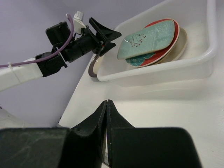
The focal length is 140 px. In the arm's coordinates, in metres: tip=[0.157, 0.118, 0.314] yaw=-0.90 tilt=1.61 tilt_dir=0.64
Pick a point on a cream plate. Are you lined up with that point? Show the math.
Cream plate: at (181, 43)
Going straight down, the gripper lands at: (192, 159)
Error right in the image ≈ 0.103 m (measured parallel to the ground, though from here the point appears left of the landing spot)
Error up in the image ≈ 0.327 m
Image right, in the arm's axes = (cos(yaw), sin(yaw)) = (cos(-0.90), sin(-0.90)) = (0.622, -0.783)
Image up, in the arm's axes = (-sin(yaw), cos(yaw)) = (0.783, 0.622)
Move = error right × image right + error up × image up = 0.103 × (0.622, -0.783) + 0.327 × (0.783, 0.622) = (0.320, 0.123) m
Goal = tip + move = (0.157, 0.118) + (0.320, 0.123) = (0.477, 0.241) m
Length of the move = √(0.320² + 0.123²) = 0.343 m
Lined up (within 0.02 m)? 0.343 ≥ 0.02, so no
